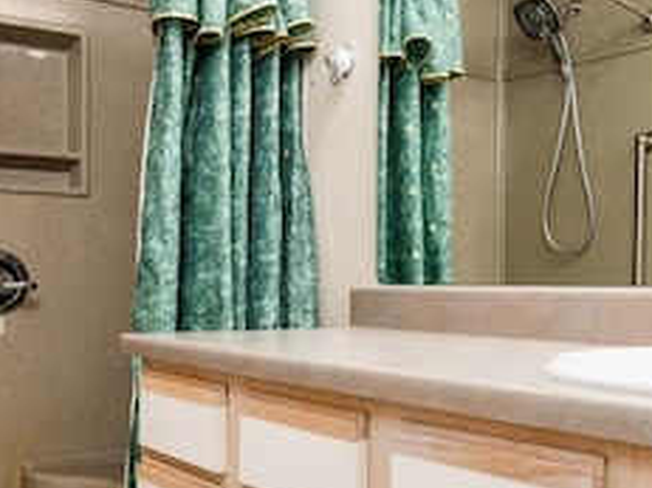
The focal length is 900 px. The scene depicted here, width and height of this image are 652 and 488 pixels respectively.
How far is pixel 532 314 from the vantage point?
1.63 m

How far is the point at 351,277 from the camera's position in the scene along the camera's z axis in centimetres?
207

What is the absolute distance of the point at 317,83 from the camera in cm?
214

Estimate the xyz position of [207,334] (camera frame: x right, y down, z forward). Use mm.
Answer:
(-232, 169, 1801)

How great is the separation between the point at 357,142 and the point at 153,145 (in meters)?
0.45

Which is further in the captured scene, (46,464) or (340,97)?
(46,464)

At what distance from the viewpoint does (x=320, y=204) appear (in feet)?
7.02

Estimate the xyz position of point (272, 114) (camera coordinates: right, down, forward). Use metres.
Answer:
(-0.12, -0.30, 2.06)

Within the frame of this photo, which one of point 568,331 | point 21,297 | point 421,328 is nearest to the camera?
point 568,331

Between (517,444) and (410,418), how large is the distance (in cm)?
18

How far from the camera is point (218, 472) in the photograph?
1445 millimetres

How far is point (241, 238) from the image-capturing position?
2019mm

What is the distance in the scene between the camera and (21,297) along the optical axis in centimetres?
264

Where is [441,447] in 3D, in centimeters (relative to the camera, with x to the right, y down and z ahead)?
(13, 22, 103)

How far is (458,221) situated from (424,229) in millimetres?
97

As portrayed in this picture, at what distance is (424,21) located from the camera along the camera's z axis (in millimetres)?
1896

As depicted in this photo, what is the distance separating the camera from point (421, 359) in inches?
48.8

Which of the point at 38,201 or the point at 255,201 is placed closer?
the point at 255,201

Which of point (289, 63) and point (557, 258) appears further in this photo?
point (289, 63)

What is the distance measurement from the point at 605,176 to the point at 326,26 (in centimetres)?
82

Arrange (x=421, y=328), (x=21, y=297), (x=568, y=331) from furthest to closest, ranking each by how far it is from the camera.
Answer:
(x=21, y=297)
(x=421, y=328)
(x=568, y=331)

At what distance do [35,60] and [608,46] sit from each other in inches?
71.6

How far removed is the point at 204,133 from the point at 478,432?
3.84 ft
